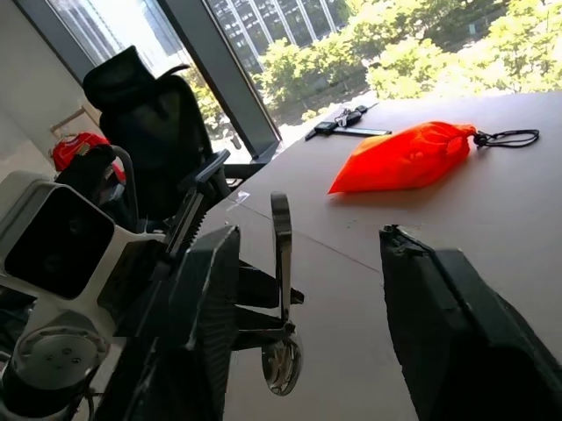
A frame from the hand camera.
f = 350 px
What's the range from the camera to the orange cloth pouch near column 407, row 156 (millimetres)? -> 457 mm
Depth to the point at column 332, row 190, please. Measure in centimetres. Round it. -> 55 cm
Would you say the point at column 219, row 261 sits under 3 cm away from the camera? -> nope
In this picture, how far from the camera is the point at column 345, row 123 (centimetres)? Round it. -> 77 cm
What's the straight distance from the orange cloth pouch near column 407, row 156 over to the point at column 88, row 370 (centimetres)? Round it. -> 42 cm
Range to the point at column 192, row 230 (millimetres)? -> 190 mm
